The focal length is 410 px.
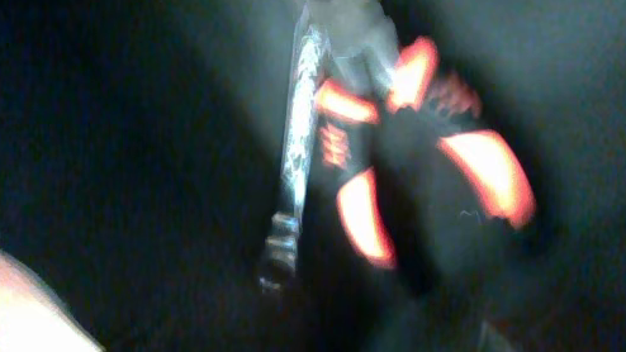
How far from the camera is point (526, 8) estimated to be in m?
0.138

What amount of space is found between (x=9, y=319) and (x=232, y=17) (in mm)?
209

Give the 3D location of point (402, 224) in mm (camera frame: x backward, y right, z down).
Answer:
(-175, 38, 21)

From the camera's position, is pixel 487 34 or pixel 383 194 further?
pixel 383 194

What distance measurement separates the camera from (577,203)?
160mm

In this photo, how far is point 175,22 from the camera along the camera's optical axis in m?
0.154

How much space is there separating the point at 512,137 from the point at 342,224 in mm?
76

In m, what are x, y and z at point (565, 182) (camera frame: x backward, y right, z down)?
(-0.158, 0.100, 0.003)

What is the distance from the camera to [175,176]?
0.172 metres

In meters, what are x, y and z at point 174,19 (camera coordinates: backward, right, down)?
(-0.154, -0.051, -0.057)

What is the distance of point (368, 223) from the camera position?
0.525 feet

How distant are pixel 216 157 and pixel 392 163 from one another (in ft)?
0.237

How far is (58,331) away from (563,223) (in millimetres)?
259

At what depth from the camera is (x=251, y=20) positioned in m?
0.151

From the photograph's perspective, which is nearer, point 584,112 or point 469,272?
point 584,112

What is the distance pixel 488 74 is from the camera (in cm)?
14.7

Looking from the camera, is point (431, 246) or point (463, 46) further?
point (431, 246)

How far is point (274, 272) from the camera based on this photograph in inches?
7.15

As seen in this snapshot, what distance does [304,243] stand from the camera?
182 mm

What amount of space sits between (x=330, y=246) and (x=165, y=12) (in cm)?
11.3
